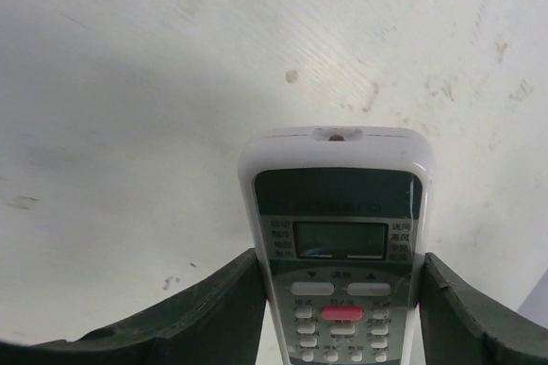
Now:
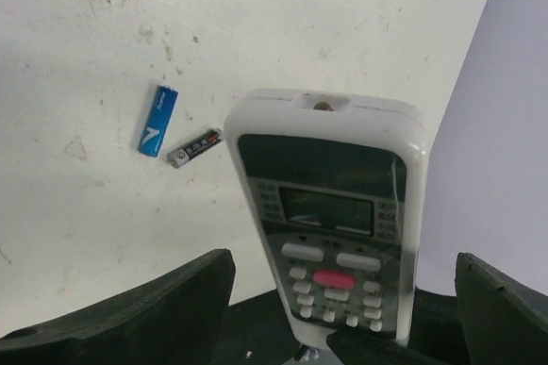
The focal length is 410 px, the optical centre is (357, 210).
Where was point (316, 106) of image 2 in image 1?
moved
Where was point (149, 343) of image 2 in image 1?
on the gripper
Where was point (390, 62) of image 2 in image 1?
[531, 212]
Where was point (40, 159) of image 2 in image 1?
hidden
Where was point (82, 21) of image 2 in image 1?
hidden
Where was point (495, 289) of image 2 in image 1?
on the gripper
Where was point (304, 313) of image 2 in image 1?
moved
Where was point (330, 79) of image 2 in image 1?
[484, 223]
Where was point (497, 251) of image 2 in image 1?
out of view
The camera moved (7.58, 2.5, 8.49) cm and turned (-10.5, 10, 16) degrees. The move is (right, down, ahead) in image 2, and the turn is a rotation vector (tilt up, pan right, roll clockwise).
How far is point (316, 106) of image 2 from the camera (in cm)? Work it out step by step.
In image 1: it moved, so can't triangulate
Depth by eye: about 9.9 cm
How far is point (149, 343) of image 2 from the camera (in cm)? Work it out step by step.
In image 1: it moves with the camera, so can't triangulate
Depth by eye: about 9.0 cm
